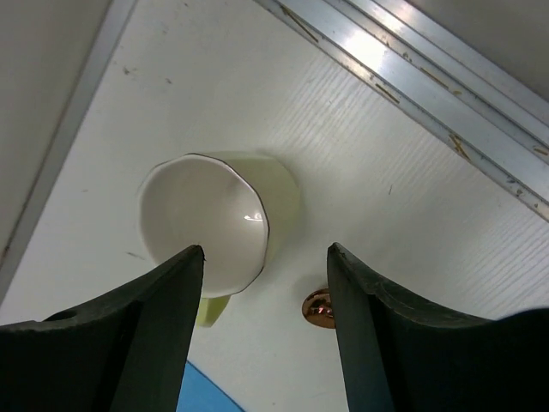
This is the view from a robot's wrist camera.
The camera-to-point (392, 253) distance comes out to 27.2 cm.
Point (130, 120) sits 31.5 cm from the camera.
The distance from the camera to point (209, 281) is 19.4 cm.
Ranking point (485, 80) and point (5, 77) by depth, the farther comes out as point (5, 77).
